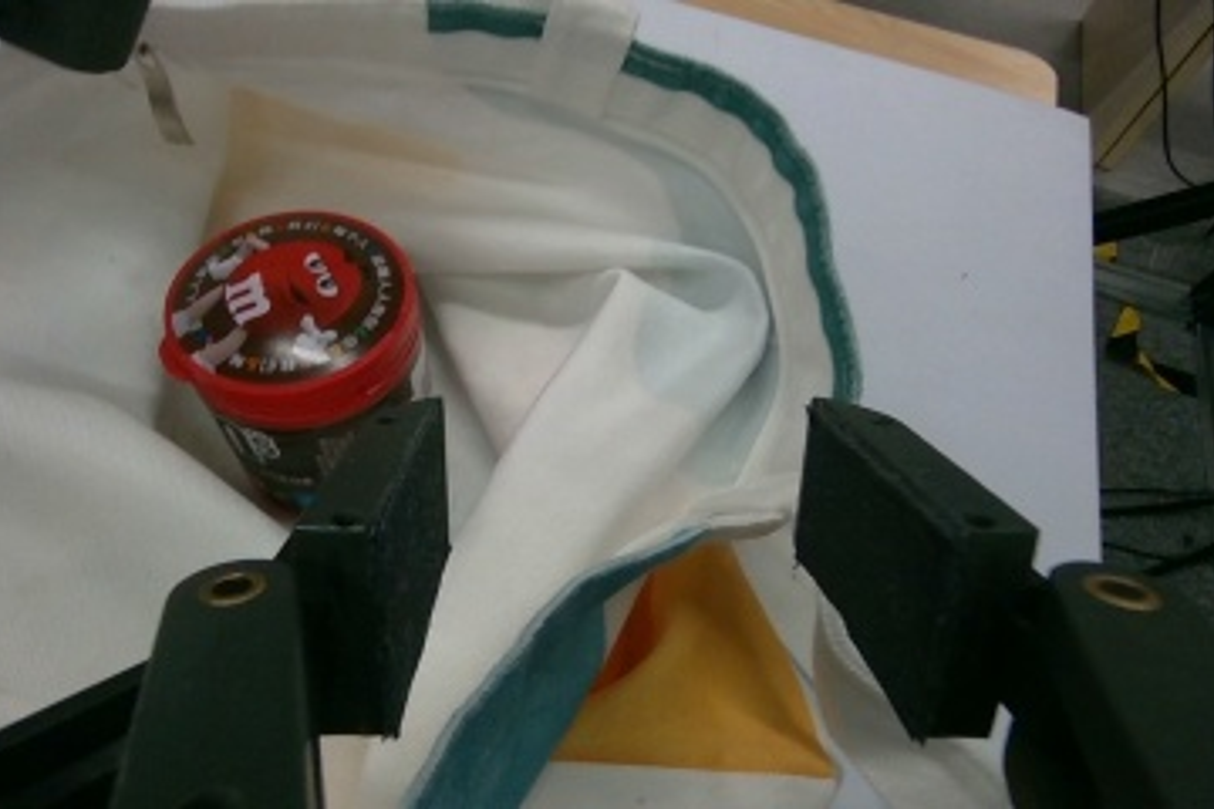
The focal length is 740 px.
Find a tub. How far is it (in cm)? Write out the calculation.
Pixel: (288, 338)
Edge pixels: (213, 413), (387, 239)
Apparent span = sqrt((387 - 213)^2 + (413 - 239)^2) = 246 px
Actual span ≈ 6.4 cm
Distance from the camera = focal length * actual span / apparent span = 740 * 6.4 / 246 = 19.3 cm
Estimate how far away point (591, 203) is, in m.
0.234
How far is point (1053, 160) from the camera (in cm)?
36.4
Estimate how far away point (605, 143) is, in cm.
22.1
